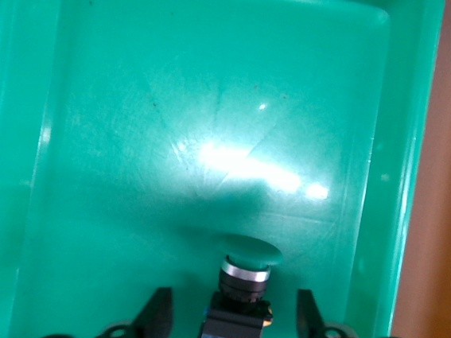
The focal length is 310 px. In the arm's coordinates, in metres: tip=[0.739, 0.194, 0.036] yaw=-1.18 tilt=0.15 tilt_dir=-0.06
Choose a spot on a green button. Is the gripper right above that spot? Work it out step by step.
Green button: at (239, 298)
Going straight down, the gripper lands at: (236, 296)
Gap right in the image ≈ 0.002 m
Gap up in the image ≈ -0.001 m
Image right, in the arm's axes = (cos(yaw), sin(yaw)) = (cos(-1.18), sin(-1.18)) = (0.381, -0.925)
Image up, in the arm's axes = (-sin(yaw), cos(yaw)) = (0.925, 0.381)
Move = gap right × image right + gap up × image up = 0.002 × (0.381, -0.925) + (-0.001) × (0.925, 0.381) = (0.000, -0.002) m
Target = tip + move = (0.739, 0.194) + (0.000, -0.002) = (0.739, 0.192) m
Distance to move = √(0.000² + (-0.002)²) = 0.002 m
Lined up (within 0.02 m)? 0.002 < 0.02, so yes
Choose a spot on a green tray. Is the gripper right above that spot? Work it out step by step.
Green tray: at (199, 119)
Going straight down, the gripper lands at: (236, 296)
Gap right in the image ≈ -0.022 m
Gap up in the image ≈ 0.107 m
Image right, in the arm's axes = (cos(yaw), sin(yaw)) = (cos(-1.18), sin(-1.18)) = (0.381, -0.925)
Image up, in the arm's axes = (-sin(yaw), cos(yaw)) = (0.925, 0.381)
Move = gap right × image right + gap up × image up = -0.022 × (0.381, -0.925) + 0.107 × (0.925, 0.381) = (0.091, 0.061) m
Target = tip + move = (0.739, 0.194) + (0.091, 0.061) = (0.830, 0.255) m
Distance to move = √(0.091² + 0.061²) = 0.110 m
Lined up (within 0.02 m)? 0.110 ≥ 0.02, so no
